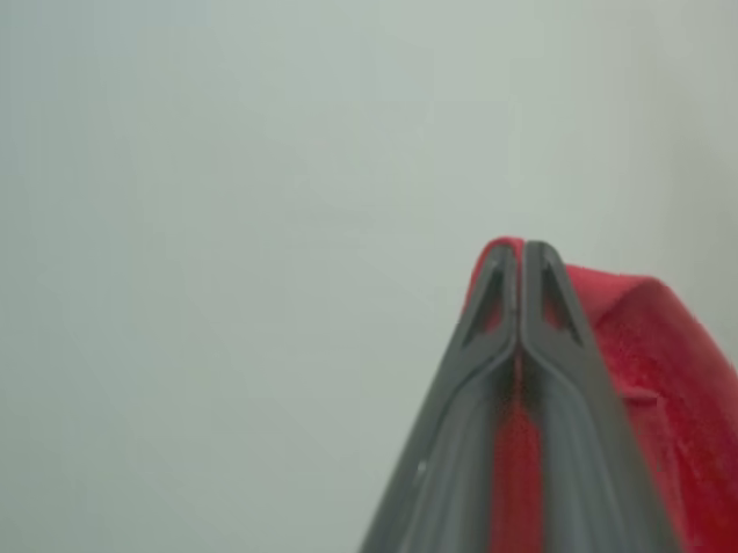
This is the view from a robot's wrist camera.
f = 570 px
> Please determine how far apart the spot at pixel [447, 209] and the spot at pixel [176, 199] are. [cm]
21.1 centimeters
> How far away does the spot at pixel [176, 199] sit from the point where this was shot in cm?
40.5 centimeters
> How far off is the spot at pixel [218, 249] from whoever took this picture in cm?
41.4 centimeters
